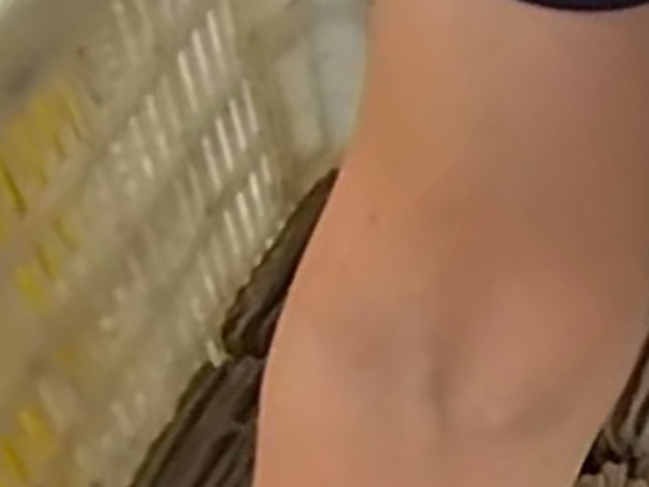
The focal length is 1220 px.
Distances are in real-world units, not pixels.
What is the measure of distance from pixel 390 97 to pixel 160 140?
0.29 m

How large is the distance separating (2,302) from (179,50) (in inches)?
5.32

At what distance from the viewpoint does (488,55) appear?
242mm

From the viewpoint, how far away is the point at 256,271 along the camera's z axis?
633 mm

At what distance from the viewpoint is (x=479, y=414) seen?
294mm

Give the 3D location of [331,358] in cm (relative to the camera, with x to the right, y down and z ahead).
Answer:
(0.2, 2.8, 30.0)

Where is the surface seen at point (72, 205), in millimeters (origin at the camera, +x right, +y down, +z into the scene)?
(-93, -14, 482)

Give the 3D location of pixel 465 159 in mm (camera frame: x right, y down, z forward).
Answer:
(30, -18, 257)

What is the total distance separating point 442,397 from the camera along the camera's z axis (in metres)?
0.29

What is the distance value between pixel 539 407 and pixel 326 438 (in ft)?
0.17

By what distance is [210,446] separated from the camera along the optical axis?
0.57 m

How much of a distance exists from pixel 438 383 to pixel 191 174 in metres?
0.29

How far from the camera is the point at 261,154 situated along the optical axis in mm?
624

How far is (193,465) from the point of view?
0.56 meters

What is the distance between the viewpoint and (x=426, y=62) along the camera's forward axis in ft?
0.81

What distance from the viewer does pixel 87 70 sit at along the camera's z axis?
0.47 metres
